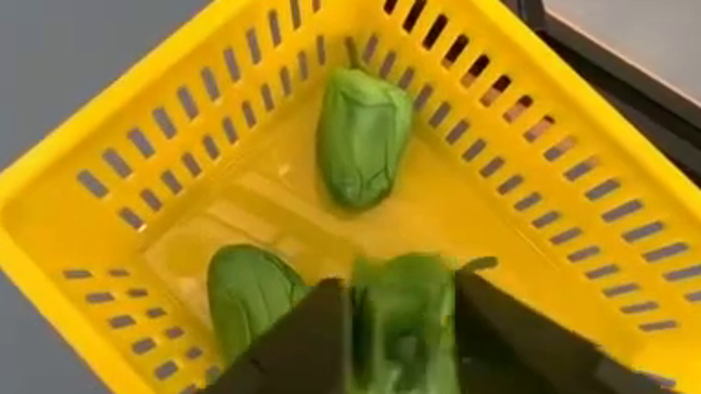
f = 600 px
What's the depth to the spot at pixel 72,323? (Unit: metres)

Approximately 0.108m

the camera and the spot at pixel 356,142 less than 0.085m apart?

No

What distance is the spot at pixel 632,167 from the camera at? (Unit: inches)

Approximately 5.3in

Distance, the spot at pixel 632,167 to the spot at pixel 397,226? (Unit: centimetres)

Approximately 6.4cm

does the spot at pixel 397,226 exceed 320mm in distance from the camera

No

